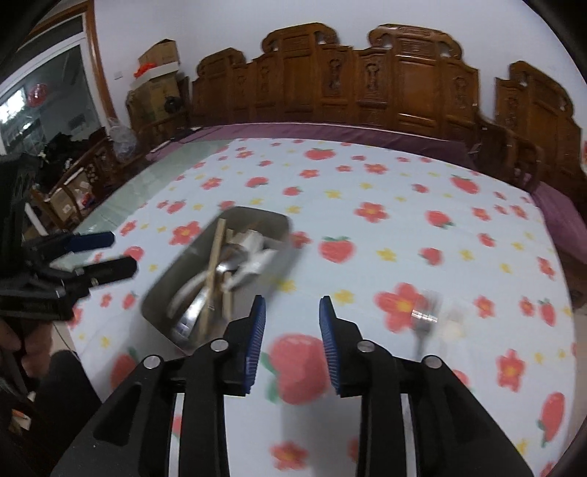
- distance camera to the spot at pixel x=398, y=293 (mm): 254
- point-to-point distance the spot at pixel x=140, y=138–the spot at pixel x=137, y=353 (mm): 1851
- depth reading for the spot at pixel x=365, y=146 (mm): 575
- range to the spot at pixel x=331, y=109 (mm): 1117
- the spot at pixel x=137, y=353 observed depth (mm): 231
- the spot at pixel x=140, y=138 depth from viewpoint (mm): 1374
- the spot at pixel x=148, y=239 z-depth (mm): 406
